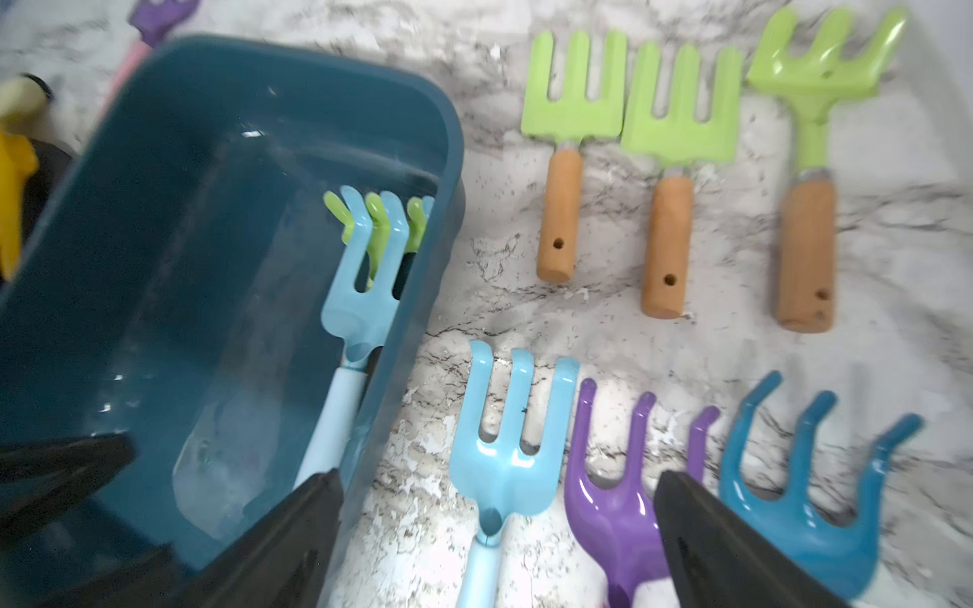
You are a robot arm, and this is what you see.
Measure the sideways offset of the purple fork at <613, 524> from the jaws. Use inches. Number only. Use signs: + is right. 2.6
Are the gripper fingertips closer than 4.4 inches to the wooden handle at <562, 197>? nope
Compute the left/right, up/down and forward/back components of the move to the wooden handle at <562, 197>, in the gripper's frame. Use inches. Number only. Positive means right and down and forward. [1.7, -1.9, 6.0]
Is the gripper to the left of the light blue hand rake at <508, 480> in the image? yep
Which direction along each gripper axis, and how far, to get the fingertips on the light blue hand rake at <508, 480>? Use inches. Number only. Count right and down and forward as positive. [0.4, 3.4, 2.8]
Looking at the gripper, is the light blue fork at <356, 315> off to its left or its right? left
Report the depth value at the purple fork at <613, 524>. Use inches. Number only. 7.2
